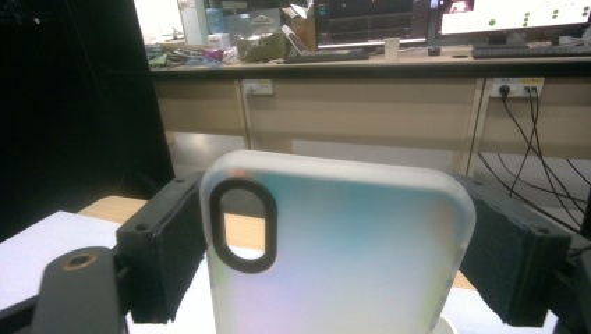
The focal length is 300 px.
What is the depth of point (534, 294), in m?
0.072
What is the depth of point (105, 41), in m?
1.250
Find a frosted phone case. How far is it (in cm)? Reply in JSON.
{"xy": [370, 223], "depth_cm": 7.6}
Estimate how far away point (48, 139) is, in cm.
118.8
